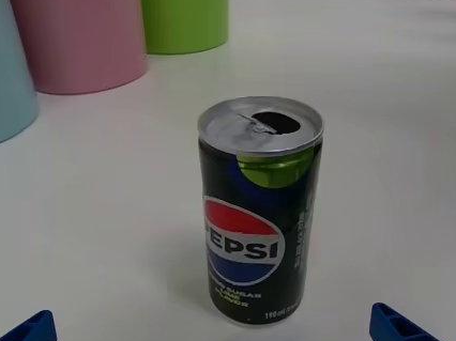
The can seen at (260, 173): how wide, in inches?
That'd be about 1.9 inches.
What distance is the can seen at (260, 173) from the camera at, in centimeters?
It's roughly 15.9 centimeters from the lens.
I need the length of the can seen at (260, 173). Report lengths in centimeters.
My estimate is 11.2 centimeters.
